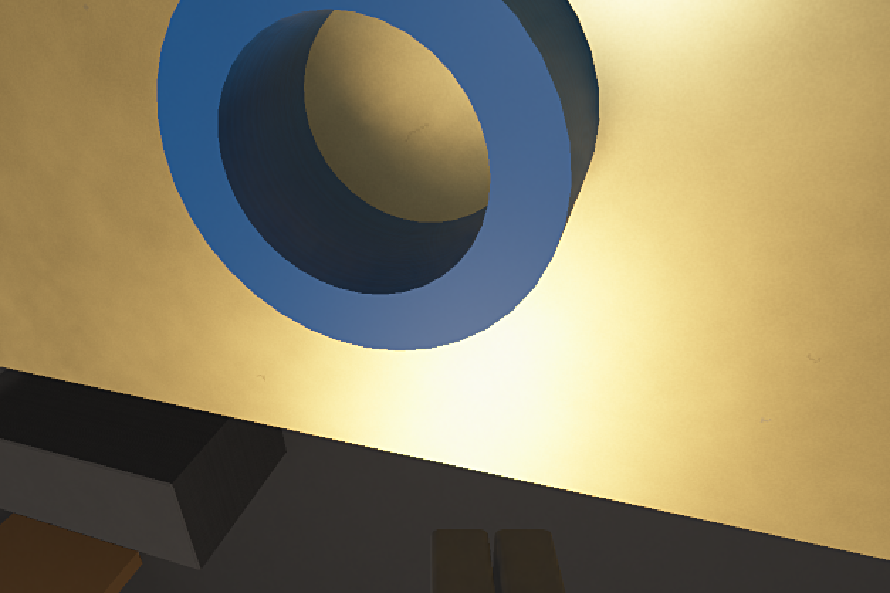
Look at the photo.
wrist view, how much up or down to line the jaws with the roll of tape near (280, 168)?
Up: 4 cm
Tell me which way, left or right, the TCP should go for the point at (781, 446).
Right
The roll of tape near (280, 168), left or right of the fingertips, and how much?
Left: 5 cm
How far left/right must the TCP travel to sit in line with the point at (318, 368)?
Left: 5 cm
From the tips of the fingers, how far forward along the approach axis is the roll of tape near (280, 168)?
~13 cm
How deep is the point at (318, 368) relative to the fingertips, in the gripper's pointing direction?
~17 cm
